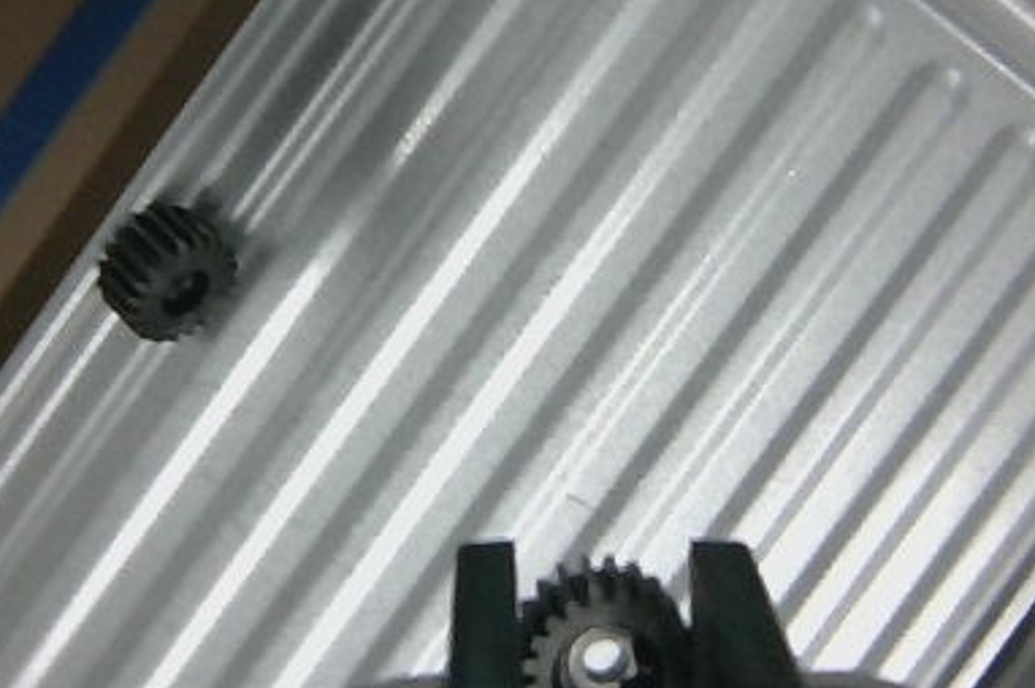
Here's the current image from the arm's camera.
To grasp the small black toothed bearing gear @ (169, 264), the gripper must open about 22 mm.
